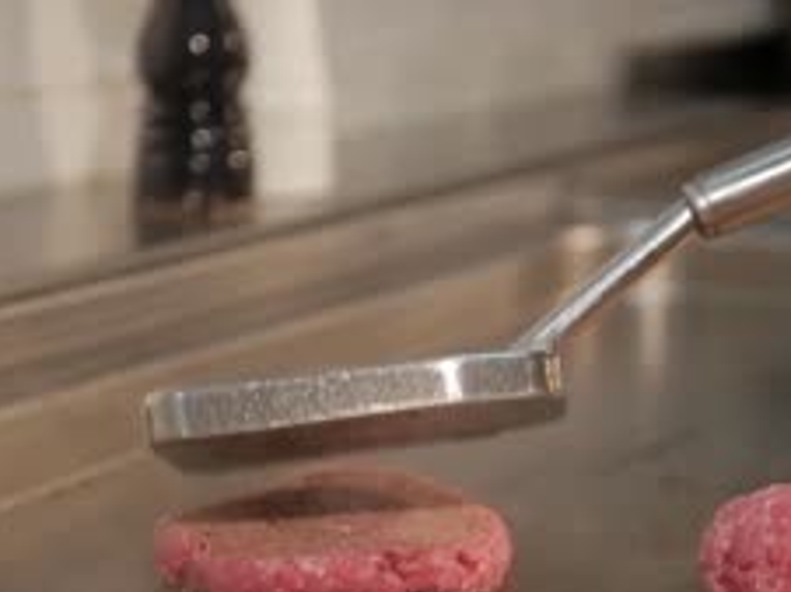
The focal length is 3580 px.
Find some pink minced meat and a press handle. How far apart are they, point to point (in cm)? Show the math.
Pink minced meat: at (337, 548), depth ≈ 102.2 cm
Press handle: at (771, 176), depth ≈ 106.2 cm
Gap across the image ≈ 16.7 cm
Depth gap = 106.2 - 102.2 = 4.0 cm
Distance = sqrt(gap across the image^2 + depth gap^2) = sqrt(16.7^2 + 4.0^2) = 17.2 cm
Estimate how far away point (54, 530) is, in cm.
110.7
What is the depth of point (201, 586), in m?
1.035
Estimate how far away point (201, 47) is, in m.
1.386
